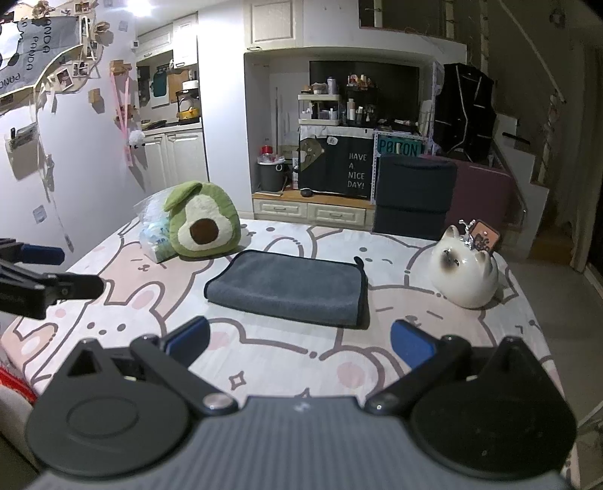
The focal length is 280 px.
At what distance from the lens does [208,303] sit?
20.78 inches

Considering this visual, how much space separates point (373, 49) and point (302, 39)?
523 mm

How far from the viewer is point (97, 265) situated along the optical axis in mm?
636

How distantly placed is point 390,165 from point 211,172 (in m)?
1.765

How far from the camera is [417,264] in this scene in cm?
63.0

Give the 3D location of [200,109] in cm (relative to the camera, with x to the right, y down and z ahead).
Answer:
(-91.4, -133.0, 218.9)

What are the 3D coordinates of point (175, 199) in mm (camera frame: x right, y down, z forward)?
(-301, -135, 614)

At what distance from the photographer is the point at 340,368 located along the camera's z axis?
0.404 meters

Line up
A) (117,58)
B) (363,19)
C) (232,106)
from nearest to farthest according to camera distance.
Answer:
(117,58), (363,19), (232,106)

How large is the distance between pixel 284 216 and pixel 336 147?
766 millimetres

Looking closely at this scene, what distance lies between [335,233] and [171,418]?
72.5 centimetres

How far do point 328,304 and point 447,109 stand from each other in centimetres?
185.6

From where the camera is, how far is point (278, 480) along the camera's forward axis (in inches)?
1.37

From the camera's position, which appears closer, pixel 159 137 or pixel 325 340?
pixel 325 340

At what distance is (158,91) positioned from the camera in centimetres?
253.3

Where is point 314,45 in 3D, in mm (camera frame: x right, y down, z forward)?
(96, -1526, 1608)

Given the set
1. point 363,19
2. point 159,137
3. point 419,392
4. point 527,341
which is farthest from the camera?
point 159,137

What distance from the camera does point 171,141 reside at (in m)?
2.338

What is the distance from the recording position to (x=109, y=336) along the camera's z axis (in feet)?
1.423

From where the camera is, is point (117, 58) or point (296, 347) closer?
point (296, 347)

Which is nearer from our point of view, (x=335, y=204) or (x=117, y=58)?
(x=117, y=58)

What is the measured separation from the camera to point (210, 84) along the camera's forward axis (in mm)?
1947

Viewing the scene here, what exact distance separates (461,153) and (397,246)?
1.574m
